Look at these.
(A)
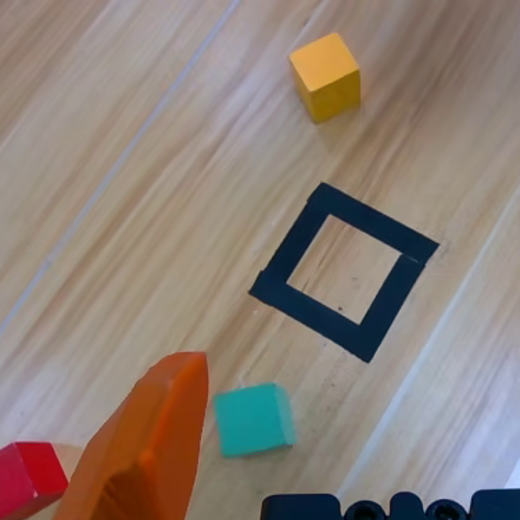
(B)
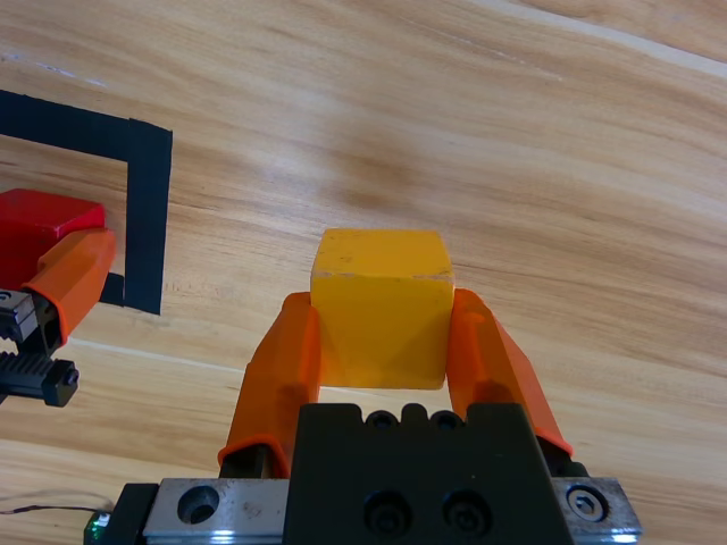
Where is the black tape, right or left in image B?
left
